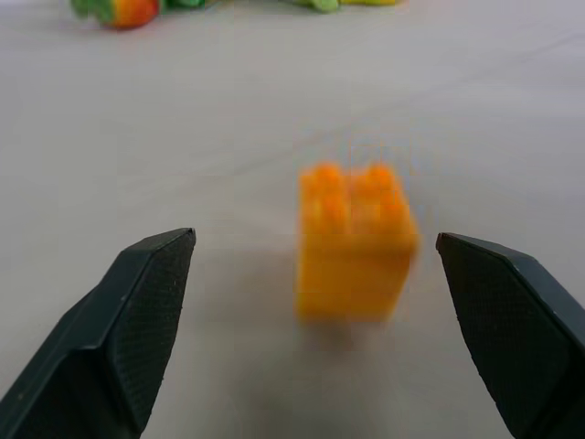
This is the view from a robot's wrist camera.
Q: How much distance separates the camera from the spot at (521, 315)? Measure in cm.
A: Around 6.6 centimeters.
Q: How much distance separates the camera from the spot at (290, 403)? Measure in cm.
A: Around 9.7 centimeters.
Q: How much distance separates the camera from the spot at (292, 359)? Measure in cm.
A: Around 10.8 centimeters.
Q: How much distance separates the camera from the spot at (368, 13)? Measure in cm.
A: Around 41.4 centimeters.
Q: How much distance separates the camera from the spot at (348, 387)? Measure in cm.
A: Around 10.2 centimeters.
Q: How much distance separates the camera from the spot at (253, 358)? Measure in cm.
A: Around 10.5 centimeters.
